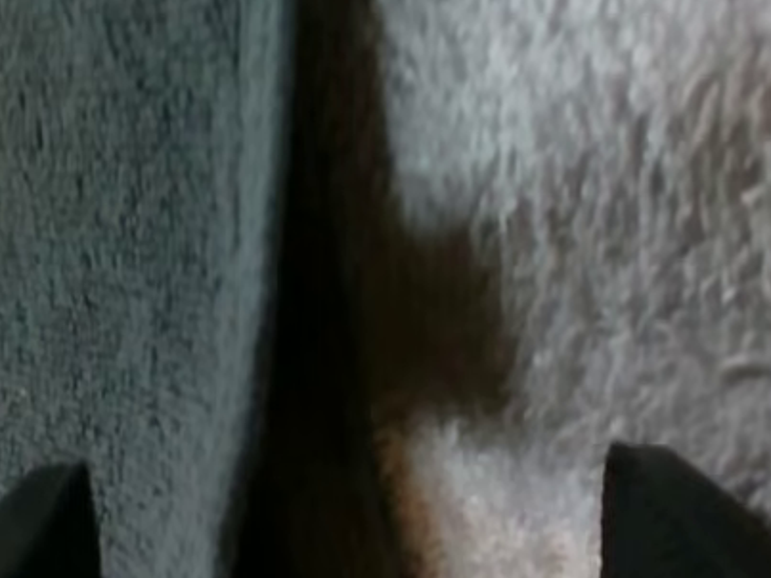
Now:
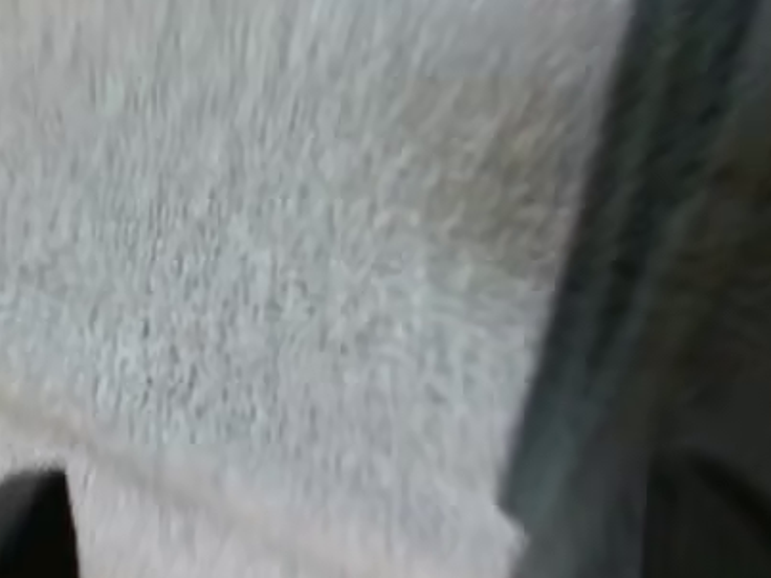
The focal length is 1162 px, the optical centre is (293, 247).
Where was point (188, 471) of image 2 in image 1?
out of view
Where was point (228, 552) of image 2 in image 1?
out of view
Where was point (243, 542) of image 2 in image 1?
out of view
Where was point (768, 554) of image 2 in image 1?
on the gripper
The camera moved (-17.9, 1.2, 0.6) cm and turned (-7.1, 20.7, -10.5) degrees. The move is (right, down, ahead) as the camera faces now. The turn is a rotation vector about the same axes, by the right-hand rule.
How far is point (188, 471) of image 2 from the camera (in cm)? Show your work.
Match in image 1: out of view, so can't triangulate
Depth ≈ 24.8 cm
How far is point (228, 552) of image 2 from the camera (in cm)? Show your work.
Match in image 1: out of view, so can't triangulate
Depth ≈ 24.7 cm
